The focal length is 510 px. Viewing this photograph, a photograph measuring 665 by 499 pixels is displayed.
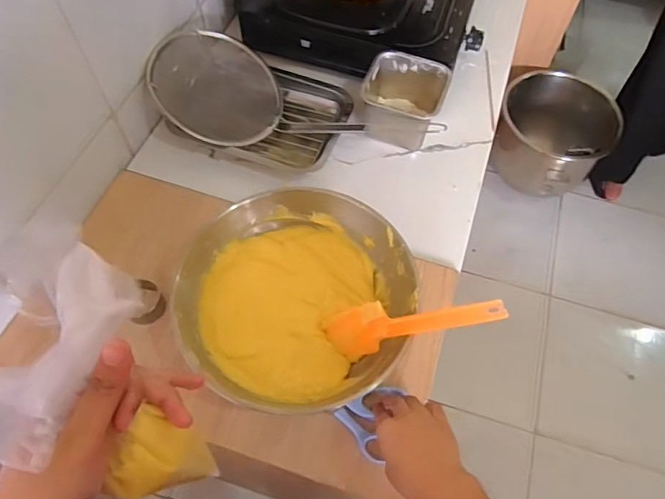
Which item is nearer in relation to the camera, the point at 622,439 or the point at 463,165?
the point at 463,165

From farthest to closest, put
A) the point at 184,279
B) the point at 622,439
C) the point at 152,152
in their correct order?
the point at 622,439 → the point at 152,152 → the point at 184,279

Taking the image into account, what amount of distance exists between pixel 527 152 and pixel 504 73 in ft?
2.00

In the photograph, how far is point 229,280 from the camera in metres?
0.58

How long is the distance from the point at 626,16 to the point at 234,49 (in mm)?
1805

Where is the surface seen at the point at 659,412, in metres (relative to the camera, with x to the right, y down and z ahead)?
(0.811, 0.405, 1.221)

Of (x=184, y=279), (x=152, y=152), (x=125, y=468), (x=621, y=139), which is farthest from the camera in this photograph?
(x=621, y=139)

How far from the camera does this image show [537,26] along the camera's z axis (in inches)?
51.87

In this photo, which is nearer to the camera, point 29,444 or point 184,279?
point 29,444

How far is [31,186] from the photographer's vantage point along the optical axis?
0.59 metres

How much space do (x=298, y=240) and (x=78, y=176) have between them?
297mm

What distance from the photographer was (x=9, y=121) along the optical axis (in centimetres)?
53.1

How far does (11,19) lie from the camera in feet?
1.62

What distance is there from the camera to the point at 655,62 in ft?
3.97

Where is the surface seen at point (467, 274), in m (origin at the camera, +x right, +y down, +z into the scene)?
(0.399, 0.075, 1.479)

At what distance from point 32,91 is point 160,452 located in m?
0.43

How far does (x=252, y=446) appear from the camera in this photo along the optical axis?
1.842 feet

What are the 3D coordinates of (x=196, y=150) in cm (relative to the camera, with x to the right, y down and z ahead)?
(-20.3, -14.8, 76.5)

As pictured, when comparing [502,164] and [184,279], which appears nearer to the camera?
[184,279]

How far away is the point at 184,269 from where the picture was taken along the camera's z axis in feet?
1.85

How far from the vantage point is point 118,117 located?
27.61 inches

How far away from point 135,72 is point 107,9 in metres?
0.10

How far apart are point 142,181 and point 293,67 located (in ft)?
1.01
